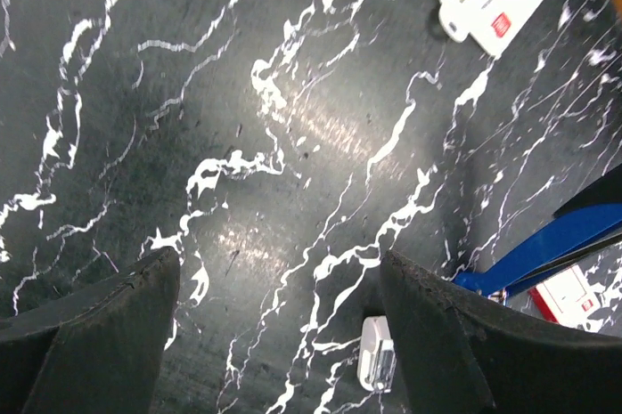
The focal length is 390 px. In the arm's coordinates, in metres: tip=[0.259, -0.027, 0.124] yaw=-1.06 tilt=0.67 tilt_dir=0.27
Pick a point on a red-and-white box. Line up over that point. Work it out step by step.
Red-and-white box: pixel (565, 300)
Going straight down, the gripper lands at: (248, 200)
Error right in the picture ≈ 0.252 m
Error up in the picture ≈ -0.088 m
Picture right, in the arm's axes = (cos(yaw), sin(yaw)) = (cos(-1.06), sin(-1.06)) = (0.489, -0.872)
Picture up, in the arm's axes = (-sin(yaw), cos(yaw)) = (0.872, 0.489)
Move = error right * picture right + error up * picture up = 0.252 * (0.489, -0.872) + (-0.088) * (0.872, 0.489) = (0.046, -0.263) m
Goal = tip + move = (0.259, -0.027) + (0.046, -0.263) = (0.305, -0.290) m
Distance to move = sqrt(0.046^2 + (-0.263)^2) = 0.267 m
Lined up already (within 0.02 m)? 0.267 >= 0.02, so no
